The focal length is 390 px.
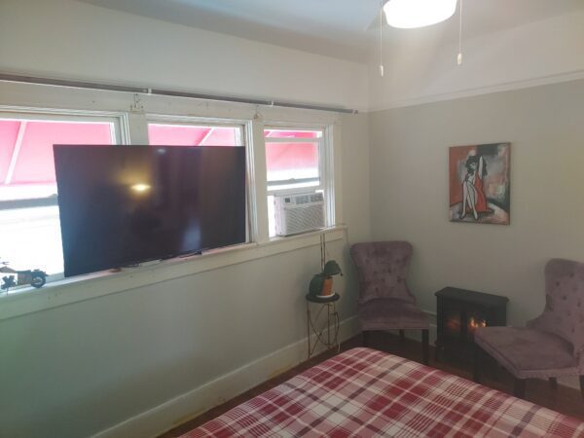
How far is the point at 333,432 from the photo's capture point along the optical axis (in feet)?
5.16

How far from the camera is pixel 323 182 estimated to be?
3600 millimetres

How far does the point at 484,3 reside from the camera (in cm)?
240

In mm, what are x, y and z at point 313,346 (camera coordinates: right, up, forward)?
(195, -1138, 3490)

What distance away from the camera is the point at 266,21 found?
2480 millimetres

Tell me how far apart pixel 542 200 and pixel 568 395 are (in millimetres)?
1372

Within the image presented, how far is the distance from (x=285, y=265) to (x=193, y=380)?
1088mm

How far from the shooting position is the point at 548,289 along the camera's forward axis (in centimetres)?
273

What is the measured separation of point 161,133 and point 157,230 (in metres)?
0.68

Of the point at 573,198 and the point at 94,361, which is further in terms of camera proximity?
the point at 573,198

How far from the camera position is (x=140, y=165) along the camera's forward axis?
221cm

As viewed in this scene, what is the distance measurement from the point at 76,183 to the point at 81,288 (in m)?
0.59

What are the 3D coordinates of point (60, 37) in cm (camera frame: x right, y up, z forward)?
(-118, 92, 200)

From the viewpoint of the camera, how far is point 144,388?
245 centimetres

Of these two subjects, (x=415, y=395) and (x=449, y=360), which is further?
(x=449, y=360)

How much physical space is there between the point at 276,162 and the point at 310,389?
1.90m

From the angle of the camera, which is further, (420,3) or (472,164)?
(472,164)

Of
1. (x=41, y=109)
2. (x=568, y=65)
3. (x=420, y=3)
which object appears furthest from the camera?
(x=568, y=65)

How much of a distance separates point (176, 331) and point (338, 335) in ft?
5.55

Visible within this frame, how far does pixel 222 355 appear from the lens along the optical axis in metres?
2.84

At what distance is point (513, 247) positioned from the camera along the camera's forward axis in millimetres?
3029

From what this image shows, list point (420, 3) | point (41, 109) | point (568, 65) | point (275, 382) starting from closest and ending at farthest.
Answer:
1. point (420, 3)
2. point (41, 109)
3. point (568, 65)
4. point (275, 382)

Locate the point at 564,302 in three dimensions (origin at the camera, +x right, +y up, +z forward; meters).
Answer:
(1.81, -0.55, 2.62)
